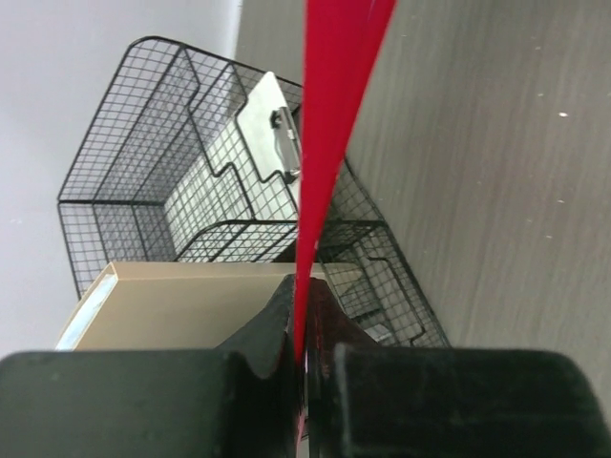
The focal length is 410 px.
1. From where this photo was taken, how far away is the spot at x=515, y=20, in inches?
Approximately 15.9 inches.
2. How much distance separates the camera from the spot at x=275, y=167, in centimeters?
It's roughly 45.5 centimeters from the lens.
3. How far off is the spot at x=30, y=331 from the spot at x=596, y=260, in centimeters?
Roughly 72.1 centimeters in a straight line.
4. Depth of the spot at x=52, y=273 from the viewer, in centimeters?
Around 60.8 centimeters.
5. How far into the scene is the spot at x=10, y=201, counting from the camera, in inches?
Approximately 21.6 inches.
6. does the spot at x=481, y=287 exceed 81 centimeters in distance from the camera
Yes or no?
No.
